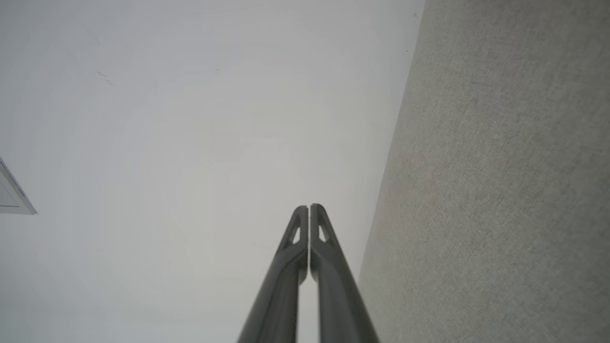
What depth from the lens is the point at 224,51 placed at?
1.511 feet

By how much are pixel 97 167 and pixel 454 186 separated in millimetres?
699

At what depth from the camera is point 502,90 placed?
16.4 cm

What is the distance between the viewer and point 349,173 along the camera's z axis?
1.882 ft

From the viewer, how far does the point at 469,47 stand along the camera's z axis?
20.1 cm

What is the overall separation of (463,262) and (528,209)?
7.6cm

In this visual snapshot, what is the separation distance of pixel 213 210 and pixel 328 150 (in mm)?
328

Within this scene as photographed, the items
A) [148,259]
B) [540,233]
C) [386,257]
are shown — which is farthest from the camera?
[148,259]

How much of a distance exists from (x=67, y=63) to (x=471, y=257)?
723 mm

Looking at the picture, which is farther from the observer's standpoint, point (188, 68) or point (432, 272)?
point (188, 68)

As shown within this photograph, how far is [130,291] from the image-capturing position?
0.681m

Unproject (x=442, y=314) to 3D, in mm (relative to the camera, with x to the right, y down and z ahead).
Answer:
(134, 139, 221)

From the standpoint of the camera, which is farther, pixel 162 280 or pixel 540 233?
pixel 162 280

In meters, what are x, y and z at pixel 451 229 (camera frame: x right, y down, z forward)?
(0.136, 0.054, 0.214)

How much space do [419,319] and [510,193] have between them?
19.1 centimetres

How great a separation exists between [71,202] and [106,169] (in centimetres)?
14.1

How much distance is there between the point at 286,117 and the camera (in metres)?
0.514

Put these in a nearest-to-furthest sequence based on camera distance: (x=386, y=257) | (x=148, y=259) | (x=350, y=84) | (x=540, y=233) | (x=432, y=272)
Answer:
(x=540, y=233), (x=432, y=272), (x=386, y=257), (x=350, y=84), (x=148, y=259)

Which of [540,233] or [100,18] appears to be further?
[100,18]

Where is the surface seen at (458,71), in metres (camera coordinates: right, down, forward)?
(0.144, -0.092, 0.215)

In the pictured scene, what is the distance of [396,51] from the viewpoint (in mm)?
480

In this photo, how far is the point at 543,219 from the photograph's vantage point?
0.132 metres

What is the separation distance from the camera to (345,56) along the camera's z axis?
1.575 ft
